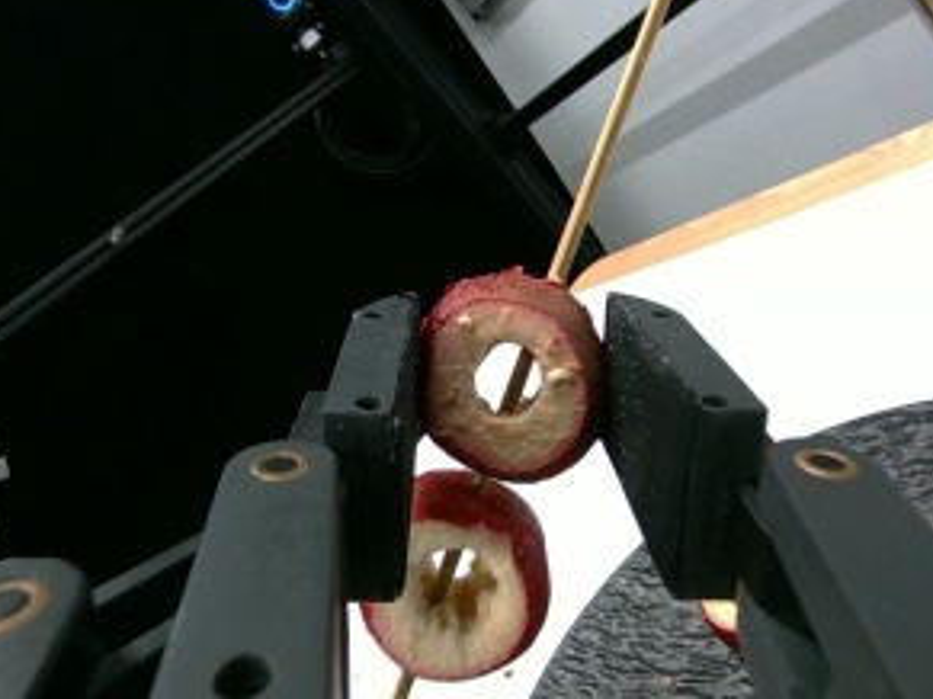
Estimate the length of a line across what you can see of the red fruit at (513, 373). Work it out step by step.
Physical span ~ 2.4 cm
Edges: (428, 373), (601, 373)
Span in the image = 601 - 428 = 173 px
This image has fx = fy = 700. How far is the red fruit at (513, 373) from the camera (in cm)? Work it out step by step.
Depth = focal length * physical span / span in the image = 700 * 2.4 / 173 = 9.7 cm
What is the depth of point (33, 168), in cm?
115.0
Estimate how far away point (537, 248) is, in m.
1.584
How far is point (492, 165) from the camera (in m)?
1.506
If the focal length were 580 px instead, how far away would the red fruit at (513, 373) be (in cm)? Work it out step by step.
Depth = focal length * physical span / span in the image = 580 * 2.4 / 173 = 8.0 cm
